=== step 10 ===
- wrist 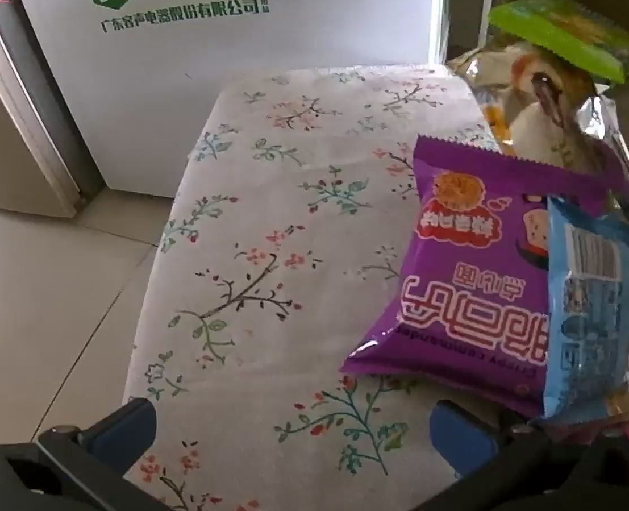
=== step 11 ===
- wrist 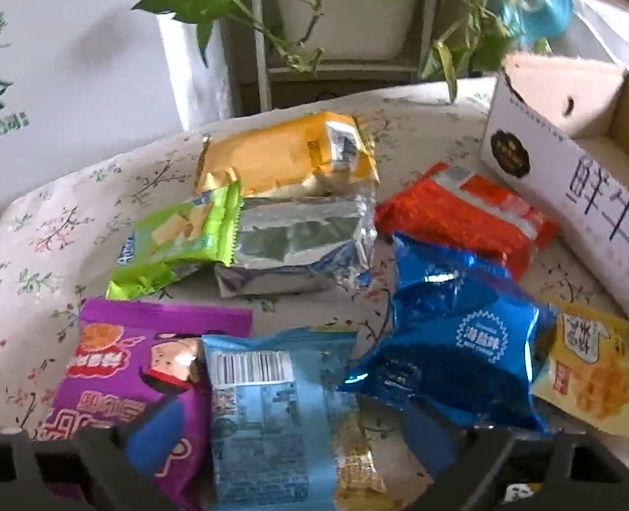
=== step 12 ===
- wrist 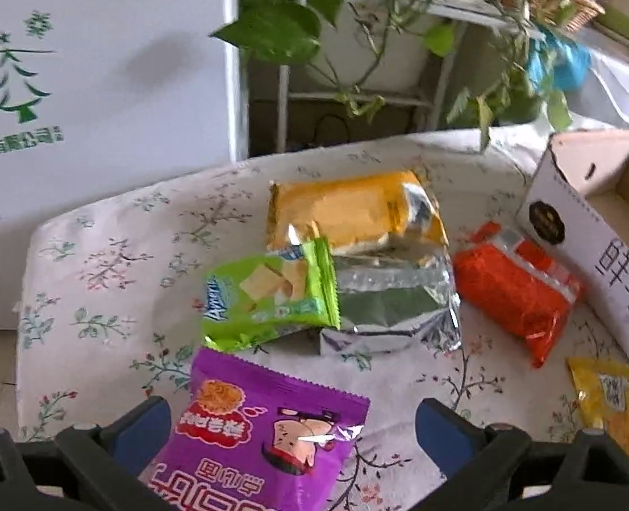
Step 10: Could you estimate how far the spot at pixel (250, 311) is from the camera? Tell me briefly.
Depth: 0.192 m.
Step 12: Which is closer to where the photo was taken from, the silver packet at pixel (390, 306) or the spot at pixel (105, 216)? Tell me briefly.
The silver packet at pixel (390, 306) is closest.
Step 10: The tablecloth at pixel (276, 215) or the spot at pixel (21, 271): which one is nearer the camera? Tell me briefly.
Pretty sure it's the tablecloth at pixel (276, 215).
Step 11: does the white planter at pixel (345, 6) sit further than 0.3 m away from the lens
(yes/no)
yes
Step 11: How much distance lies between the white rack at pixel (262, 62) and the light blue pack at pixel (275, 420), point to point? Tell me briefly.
I'd say 0.548 m.
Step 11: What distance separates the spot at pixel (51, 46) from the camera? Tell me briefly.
Somewhere near 0.278 m.
